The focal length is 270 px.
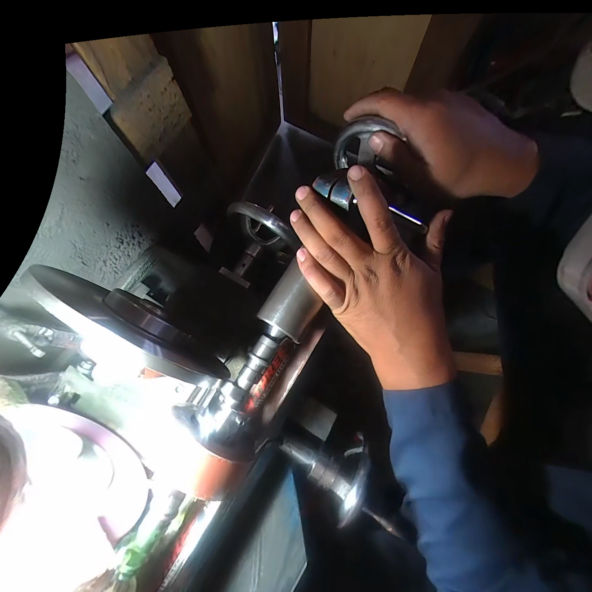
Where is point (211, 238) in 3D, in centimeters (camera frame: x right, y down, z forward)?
(-24.5, -16.7, 79.1)

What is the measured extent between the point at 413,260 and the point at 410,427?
0.468 feet

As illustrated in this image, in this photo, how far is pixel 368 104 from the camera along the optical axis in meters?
0.238

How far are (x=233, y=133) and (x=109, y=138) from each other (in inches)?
33.69

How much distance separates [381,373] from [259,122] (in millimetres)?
1153

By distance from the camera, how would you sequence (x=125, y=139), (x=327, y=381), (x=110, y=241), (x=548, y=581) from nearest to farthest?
(x=548, y=581) → (x=327, y=381) → (x=125, y=139) → (x=110, y=241)

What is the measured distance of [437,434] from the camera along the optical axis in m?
0.218

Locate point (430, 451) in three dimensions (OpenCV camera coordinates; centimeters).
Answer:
(11.0, 12.7, 22.3)

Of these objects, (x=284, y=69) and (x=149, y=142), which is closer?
(x=149, y=142)

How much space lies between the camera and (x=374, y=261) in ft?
0.752

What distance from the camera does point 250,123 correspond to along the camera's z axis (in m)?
1.078

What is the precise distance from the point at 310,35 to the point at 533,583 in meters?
1.278

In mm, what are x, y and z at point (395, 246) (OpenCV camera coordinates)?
(82, -40, 225)

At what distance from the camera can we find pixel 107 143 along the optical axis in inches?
14.94

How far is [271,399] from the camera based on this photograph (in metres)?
0.275

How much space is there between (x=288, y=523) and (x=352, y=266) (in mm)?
250

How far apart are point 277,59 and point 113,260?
945 mm

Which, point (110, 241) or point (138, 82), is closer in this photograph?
point (138, 82)

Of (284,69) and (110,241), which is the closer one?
(110,241)

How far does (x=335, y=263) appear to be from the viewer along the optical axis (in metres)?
0.227

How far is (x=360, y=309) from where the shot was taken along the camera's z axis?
0.787 feet

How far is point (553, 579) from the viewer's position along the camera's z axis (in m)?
0.186

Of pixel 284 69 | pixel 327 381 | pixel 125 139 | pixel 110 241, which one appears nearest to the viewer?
pixel 327 381
